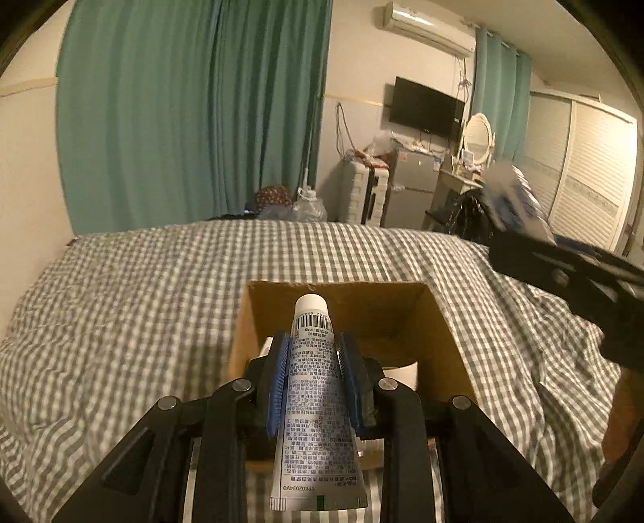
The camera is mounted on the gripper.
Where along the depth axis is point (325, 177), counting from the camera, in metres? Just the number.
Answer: 2.032
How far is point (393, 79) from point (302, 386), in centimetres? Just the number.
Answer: 231.0
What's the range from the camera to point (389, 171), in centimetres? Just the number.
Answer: 169.2
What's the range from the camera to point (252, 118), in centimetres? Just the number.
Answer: 173.7
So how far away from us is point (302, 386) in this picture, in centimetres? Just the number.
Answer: 9.2
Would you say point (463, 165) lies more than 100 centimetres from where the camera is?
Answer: yes
